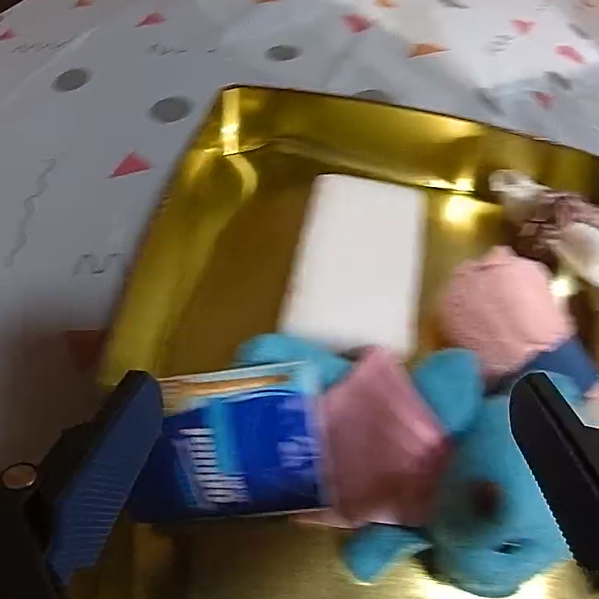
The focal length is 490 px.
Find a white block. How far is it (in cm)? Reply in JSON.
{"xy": [355, 265], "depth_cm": 23.0}
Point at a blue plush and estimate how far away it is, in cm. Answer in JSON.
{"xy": [466, 525], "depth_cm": 13.1}
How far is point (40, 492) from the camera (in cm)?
6.3
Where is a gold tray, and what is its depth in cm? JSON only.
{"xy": [213, 178], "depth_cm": 27.9}
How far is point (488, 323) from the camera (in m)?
0.205
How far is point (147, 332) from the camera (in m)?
0.199
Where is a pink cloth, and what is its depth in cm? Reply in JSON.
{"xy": [379, 447], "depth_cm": 16.1}
